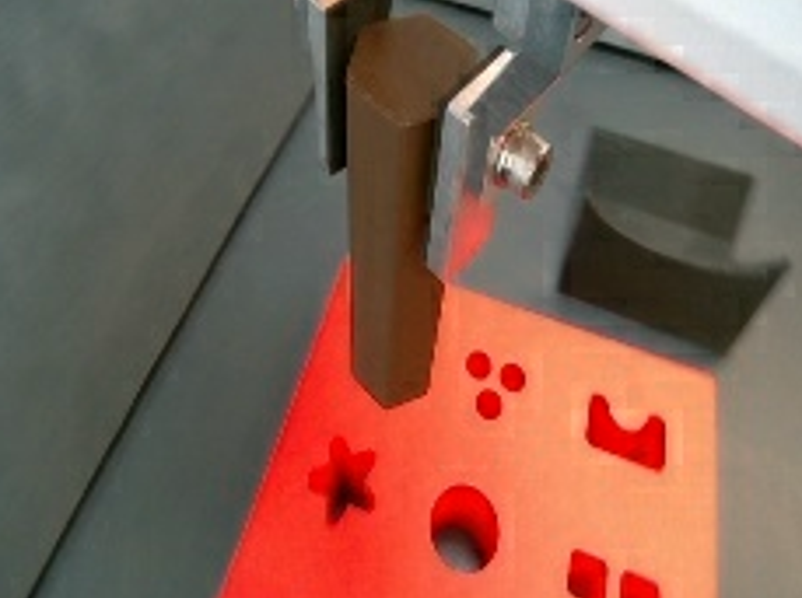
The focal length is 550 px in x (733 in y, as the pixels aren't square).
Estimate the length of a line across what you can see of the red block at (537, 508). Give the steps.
Actual size ≈ 24.0 cm
Edge pixels: (253, 508), (716, 508)
Size in pixels = 716 − 253 = 463 px
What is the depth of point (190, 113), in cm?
41.4
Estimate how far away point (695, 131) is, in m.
0.48
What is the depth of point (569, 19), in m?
0.09
